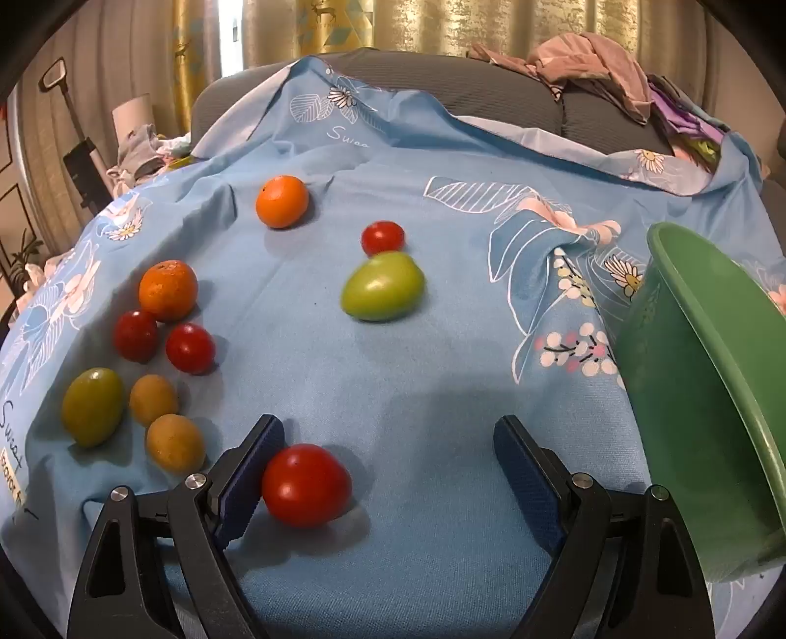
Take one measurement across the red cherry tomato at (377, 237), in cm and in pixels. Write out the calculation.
Physical size ≈ 2.9 cm
Edges: (361, 241), (404, 232)
Apparent size = √((404 − 361)² + (241 − 232)²) = 44 px
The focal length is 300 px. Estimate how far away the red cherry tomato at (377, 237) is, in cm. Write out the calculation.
Depth = focal length × physical size ÷ apparent size = 300 × 2.9 ÷ 44 = 19.8 cm
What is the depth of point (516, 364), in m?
0.14
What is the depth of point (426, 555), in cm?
8.1
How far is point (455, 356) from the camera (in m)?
0.14
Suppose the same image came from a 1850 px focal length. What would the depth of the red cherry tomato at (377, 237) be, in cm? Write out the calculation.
Depth = focal length × physical size ÷ apparent size = 1850 × 2.9 ÷ 44 = 121.9 cm
